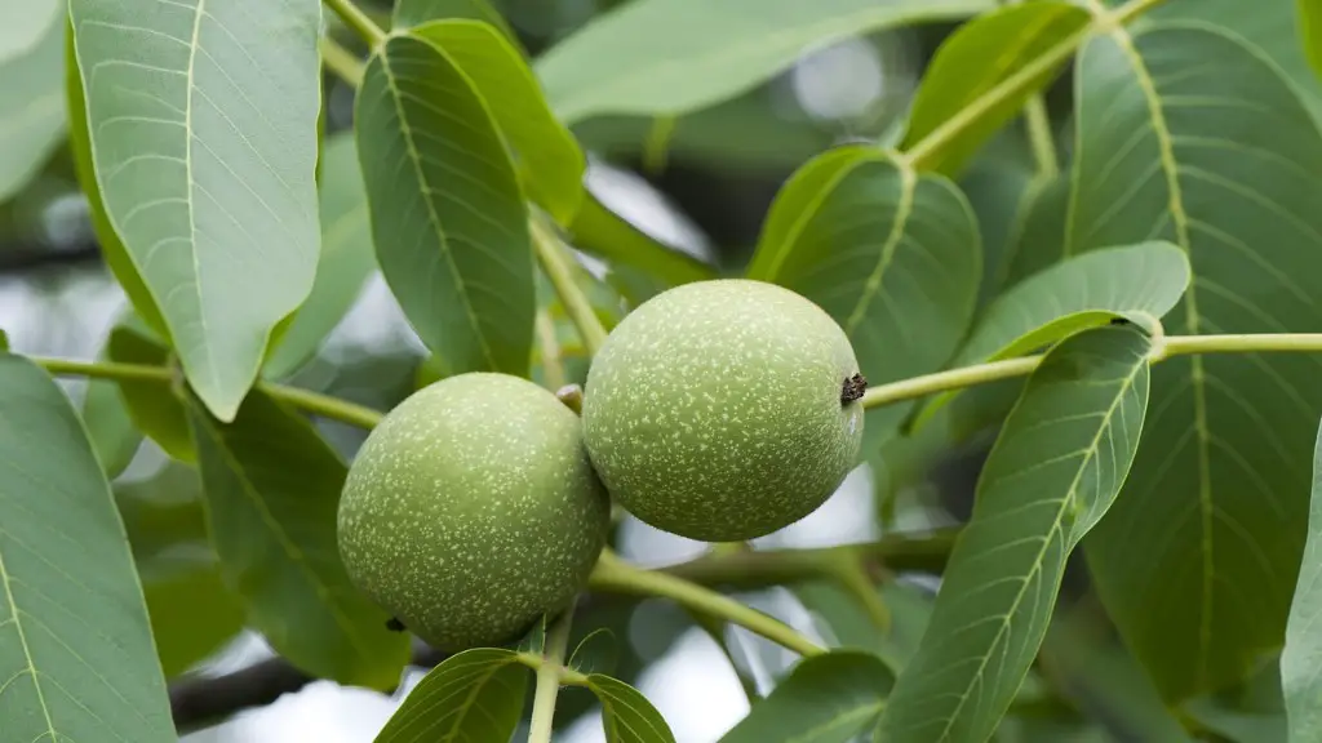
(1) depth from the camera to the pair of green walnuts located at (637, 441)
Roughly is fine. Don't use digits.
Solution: thirty-four centimetres
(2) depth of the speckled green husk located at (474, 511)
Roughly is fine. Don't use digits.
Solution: thirty-four centimetres
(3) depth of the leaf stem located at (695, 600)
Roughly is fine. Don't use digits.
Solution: thirty-nine centimetres
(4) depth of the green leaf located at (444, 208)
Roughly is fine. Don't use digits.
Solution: thirty-eight centimetres
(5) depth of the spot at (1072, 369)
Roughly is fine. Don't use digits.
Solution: thirty-six centimetres
